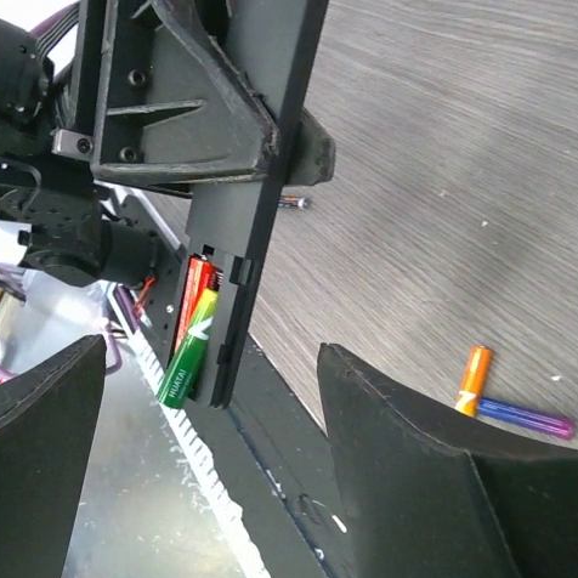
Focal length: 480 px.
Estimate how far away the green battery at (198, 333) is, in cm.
16.3
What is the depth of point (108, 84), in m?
0.178
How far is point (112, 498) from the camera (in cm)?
50.3
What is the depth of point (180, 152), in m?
0.164
